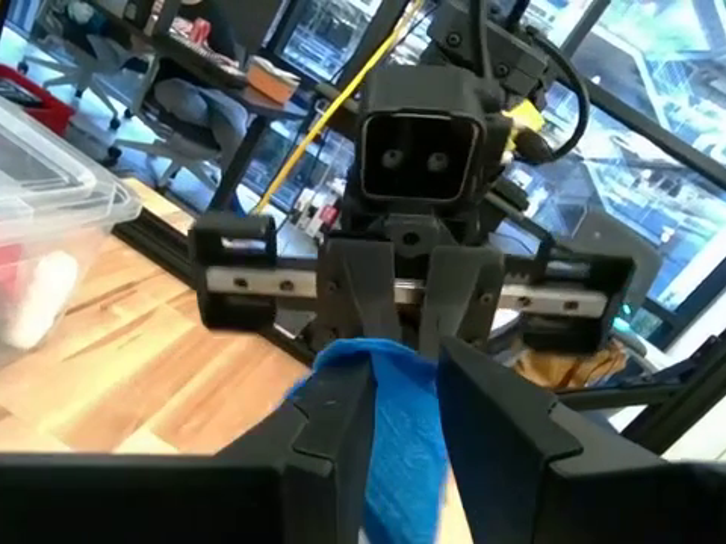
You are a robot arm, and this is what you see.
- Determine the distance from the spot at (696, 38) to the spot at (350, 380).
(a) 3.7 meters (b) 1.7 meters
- (a)
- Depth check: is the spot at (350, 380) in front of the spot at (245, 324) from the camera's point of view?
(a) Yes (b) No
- (a)
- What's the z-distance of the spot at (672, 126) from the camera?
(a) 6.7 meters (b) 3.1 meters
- (b)
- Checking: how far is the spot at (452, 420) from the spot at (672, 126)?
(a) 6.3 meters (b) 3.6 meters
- (b)
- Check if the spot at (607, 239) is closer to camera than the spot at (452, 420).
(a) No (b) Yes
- (a)
